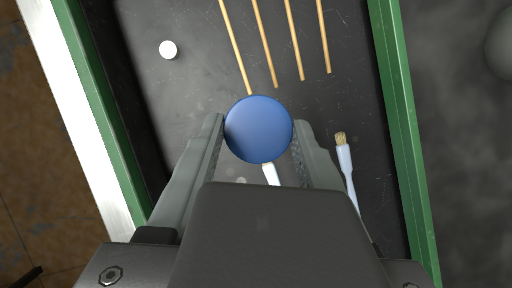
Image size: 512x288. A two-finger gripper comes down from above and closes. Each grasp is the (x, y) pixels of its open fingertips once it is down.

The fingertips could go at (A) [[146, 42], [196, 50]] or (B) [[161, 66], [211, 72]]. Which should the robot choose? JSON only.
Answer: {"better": "A", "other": "slips"}

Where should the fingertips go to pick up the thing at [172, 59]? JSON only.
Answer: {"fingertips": [[163, 66], [179, 36]]}

